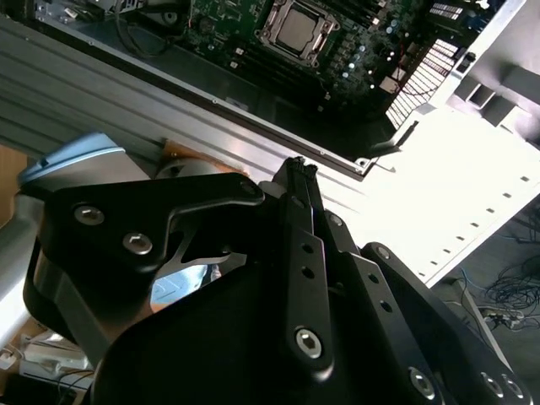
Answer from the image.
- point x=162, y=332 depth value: 2.4 in
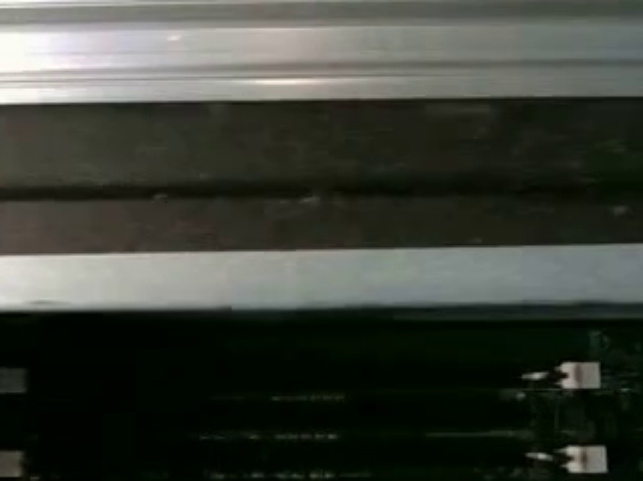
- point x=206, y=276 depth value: 2.7 in
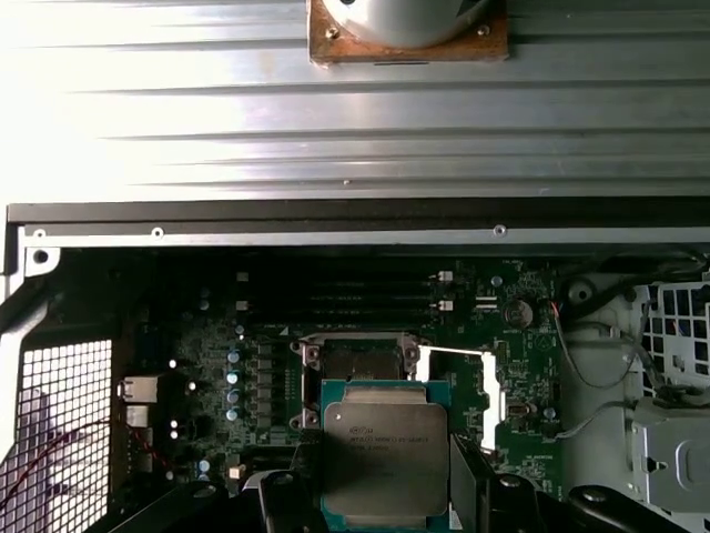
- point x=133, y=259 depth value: 10.2 in
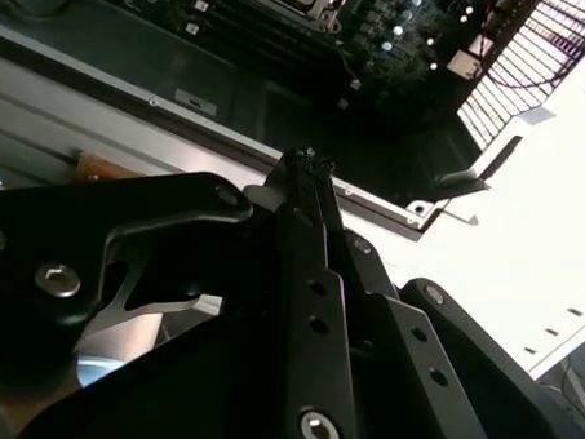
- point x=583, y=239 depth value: 23.1 in
